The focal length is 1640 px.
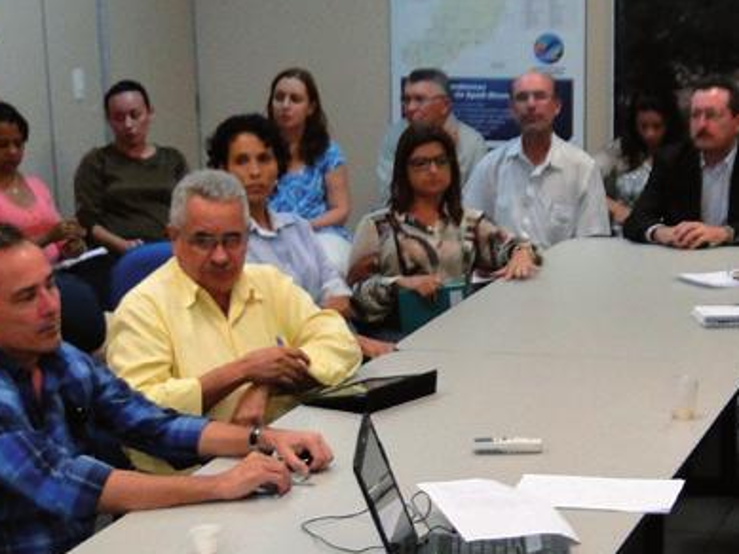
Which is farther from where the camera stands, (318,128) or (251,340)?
(318,128)

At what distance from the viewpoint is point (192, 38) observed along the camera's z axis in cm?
948

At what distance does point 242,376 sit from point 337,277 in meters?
1.82

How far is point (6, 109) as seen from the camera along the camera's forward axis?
7.03 meters

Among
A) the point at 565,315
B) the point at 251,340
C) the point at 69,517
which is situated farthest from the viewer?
the point at 565,315

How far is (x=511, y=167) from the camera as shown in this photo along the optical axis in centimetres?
709

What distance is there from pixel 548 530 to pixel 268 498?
2.13 feet

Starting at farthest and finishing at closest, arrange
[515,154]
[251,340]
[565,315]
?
[515,154], [565,315], [251,340]

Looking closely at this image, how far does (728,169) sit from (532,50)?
2492 mm

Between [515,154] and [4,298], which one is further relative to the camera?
[515,154]

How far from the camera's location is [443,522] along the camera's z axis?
10.2 feet

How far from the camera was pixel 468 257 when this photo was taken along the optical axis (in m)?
5.94

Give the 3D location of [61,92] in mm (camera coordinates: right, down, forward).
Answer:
(-1487, -898, 8111)

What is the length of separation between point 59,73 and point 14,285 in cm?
492

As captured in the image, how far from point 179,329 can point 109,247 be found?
127 inches

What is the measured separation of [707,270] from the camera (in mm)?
5910

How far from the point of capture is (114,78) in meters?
8.63

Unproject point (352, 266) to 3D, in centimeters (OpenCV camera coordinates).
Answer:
(-6, -4, 590)

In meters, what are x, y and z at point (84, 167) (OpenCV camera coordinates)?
(-1.30, -0.50, 7.63)

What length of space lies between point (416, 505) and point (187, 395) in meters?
0.99

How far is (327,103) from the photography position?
928 cm

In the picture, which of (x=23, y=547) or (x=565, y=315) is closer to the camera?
(x=23, y=547)

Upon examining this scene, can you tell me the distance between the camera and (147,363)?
163 inches
